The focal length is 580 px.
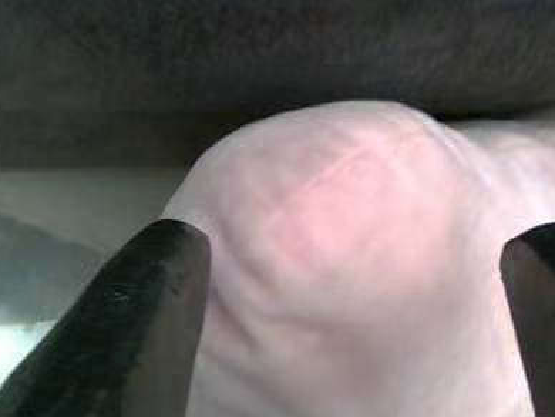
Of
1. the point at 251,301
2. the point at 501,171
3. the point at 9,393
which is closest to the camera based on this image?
the point at 9,393

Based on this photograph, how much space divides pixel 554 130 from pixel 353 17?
114mm

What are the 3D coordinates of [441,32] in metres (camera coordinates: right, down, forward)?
(0.043, -0.046, 0.148)

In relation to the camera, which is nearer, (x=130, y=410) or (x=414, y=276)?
(x=130, y=410)

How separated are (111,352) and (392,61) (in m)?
0.12

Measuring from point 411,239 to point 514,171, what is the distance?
0.07 meters

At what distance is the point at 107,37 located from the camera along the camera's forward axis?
0.443ft

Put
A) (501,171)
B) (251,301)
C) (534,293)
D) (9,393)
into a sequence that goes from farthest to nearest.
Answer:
(501,171) → (251,301) → (534,293) → (9,393)

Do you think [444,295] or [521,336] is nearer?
[521,336]

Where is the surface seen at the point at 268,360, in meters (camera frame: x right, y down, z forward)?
(-0.002, 0.034, 0.129)

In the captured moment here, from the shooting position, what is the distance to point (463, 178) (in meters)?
0.14

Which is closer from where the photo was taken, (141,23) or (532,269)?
(532,269)

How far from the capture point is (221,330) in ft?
0.42

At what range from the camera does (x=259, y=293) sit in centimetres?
12.5

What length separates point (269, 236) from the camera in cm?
12.4

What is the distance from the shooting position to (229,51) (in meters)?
0.14

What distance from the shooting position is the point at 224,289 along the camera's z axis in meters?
0.13

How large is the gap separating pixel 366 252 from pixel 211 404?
0.05 m

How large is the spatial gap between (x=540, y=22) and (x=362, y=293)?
0.303ft

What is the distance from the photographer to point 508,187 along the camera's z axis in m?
0.17

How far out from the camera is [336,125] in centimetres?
13.7

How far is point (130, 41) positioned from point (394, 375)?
10.0 centimetres

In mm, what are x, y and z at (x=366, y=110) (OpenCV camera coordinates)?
(22, -24, 142)
